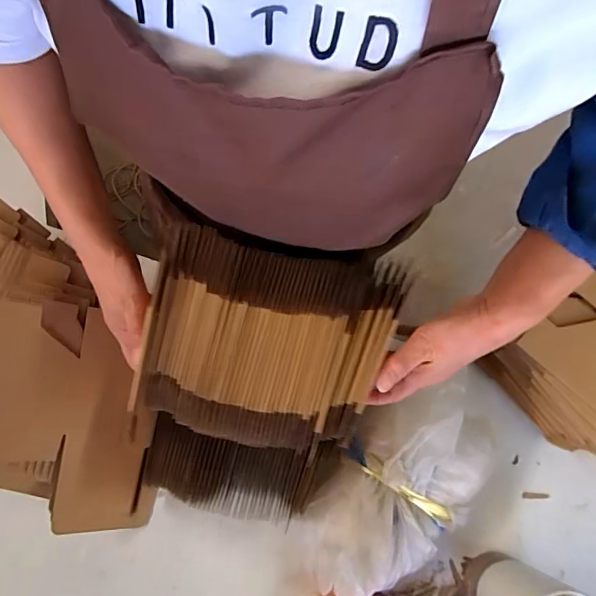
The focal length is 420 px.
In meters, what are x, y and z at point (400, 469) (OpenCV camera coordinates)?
(0.102, 0.179, 0.443)

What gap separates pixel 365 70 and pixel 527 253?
244 millimetres

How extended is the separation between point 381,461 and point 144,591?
0.331 metres

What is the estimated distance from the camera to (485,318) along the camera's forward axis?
1.224 feet

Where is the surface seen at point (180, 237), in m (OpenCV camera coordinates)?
(-0.111, -0.055, 0.387)

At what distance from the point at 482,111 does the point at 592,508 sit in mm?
574

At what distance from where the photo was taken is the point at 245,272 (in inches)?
15.18

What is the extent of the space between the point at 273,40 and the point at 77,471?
470 mm

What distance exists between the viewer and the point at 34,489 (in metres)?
0.475

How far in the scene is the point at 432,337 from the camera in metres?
0.380

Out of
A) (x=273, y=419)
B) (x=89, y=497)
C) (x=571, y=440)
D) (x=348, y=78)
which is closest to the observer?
(x=348, y=78)

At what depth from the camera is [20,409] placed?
0.421m

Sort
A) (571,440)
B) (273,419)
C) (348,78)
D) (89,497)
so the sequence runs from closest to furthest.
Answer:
1. (348,78)
2. (273,419)
3. (89,497)
4. (571,440)

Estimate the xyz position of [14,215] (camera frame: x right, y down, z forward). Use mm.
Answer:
(-370, -106, 516)

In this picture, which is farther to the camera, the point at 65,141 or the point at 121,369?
the point at 121,369

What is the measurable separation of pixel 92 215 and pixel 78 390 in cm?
21.5

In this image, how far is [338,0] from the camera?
0.586ft

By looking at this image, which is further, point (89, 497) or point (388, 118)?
point (89, 497)

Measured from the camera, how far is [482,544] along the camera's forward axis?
21.01 inches

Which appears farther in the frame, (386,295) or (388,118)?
(386,295)

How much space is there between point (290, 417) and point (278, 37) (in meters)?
0.271

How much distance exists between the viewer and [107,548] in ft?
1.599

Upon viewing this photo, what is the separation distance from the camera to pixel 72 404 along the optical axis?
456 millimetres
